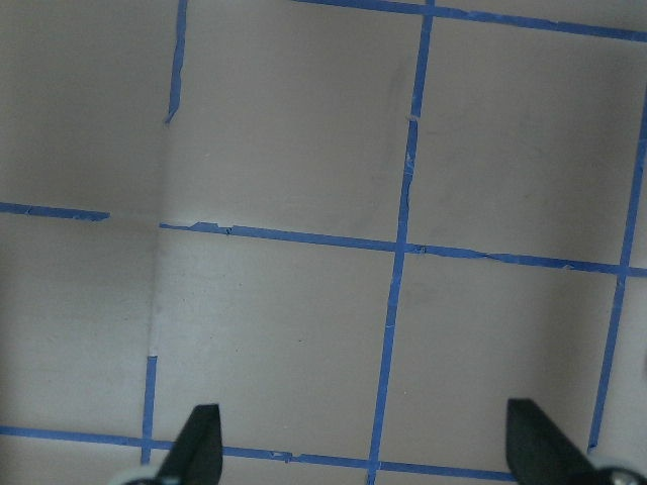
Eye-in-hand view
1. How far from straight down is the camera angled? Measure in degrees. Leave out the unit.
5
